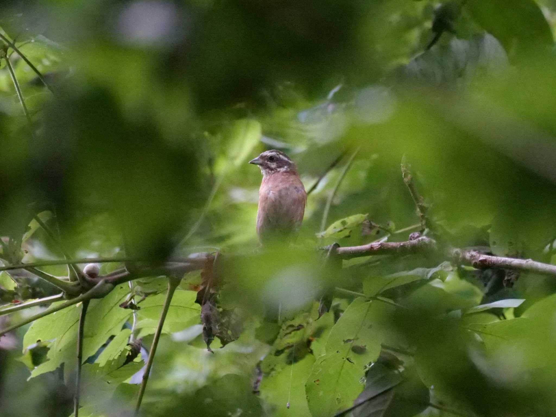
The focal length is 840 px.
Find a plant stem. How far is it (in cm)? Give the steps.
Pixel: (336, 189)
Endpoints: (320, 230), (359, 146)
Size in pixels = sqrt((359 - 320)^2 + (230 - 146)^2) = 93 px
Physical size ≈ 6.6 cm
Depth = focal length * physical size / size in pixels = 840 * 6.6 / 93 = 59.6 cm
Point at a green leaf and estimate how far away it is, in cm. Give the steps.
Pixel: (66, 329)
Endpoints: (31, 373), (128, 292)
Size in pixels = sqrt((128 - 31)^2 + (373 - 292)^2) = 126 px
Physical size ≈ 7.5 cm
Depth = focal length * physical size / size in pixels = 840 * 7.5 / 126 = 50.0 cm
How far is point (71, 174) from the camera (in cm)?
28.1
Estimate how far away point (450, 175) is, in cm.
28.3
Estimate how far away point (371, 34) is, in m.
0.294
